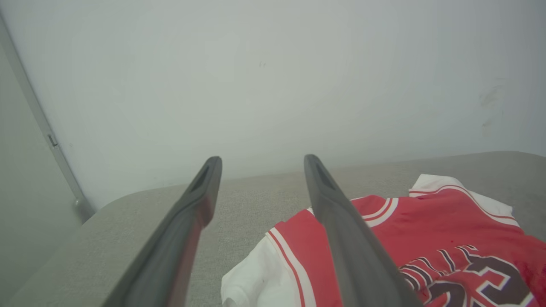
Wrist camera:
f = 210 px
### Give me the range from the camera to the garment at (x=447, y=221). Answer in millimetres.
278 mm

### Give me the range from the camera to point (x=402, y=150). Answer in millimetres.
688 mm

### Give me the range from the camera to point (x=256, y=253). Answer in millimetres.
273 mm

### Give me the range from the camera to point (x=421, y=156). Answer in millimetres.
700 mm

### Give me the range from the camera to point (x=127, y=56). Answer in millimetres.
536 mm

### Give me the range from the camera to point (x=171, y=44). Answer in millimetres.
533 mm

